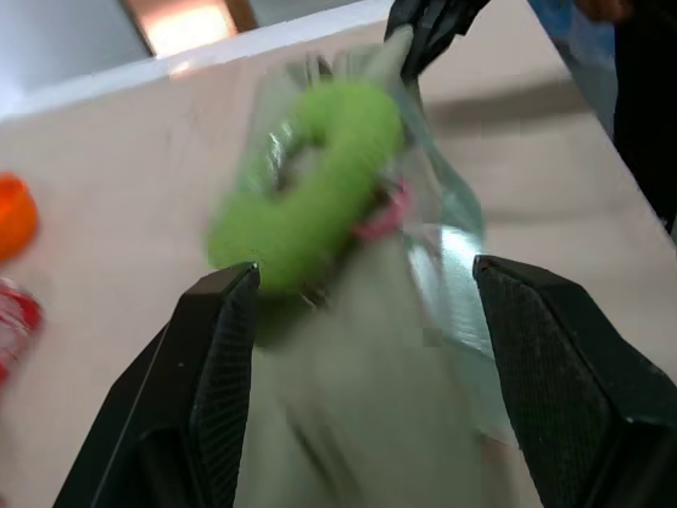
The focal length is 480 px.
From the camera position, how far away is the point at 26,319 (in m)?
0.37

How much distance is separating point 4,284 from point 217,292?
0.38 m

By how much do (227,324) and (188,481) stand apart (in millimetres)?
23

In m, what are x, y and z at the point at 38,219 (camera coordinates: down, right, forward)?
(-0.036, -0.312, 0.491)

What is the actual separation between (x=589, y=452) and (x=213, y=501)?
5.0 cm

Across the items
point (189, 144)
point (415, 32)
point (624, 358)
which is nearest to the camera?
point (624, 358)

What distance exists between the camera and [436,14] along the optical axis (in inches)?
10.59

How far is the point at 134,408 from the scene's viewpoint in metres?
0.06

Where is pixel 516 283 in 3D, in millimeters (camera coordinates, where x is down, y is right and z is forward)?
(5, 31, 85)

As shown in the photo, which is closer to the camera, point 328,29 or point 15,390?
point 15,390

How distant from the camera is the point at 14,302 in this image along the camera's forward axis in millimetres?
367

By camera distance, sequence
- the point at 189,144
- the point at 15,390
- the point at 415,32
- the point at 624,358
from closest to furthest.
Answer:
the point at 624,358
the point at 415,32
the point at 15,390
the point at 189,144

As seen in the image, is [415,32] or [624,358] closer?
[624,358]

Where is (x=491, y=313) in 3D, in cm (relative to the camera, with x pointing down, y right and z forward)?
(1.2, 3.0, 9.6)

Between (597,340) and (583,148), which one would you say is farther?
(583,148)

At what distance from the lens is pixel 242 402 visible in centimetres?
8.0

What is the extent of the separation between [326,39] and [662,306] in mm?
507

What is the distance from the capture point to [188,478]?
62 millimetres

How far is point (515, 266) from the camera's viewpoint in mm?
94

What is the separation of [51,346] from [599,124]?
18.57 inches

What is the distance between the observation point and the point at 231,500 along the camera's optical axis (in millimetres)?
73

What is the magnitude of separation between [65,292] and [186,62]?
426mm

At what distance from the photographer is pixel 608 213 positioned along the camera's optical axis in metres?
0.32
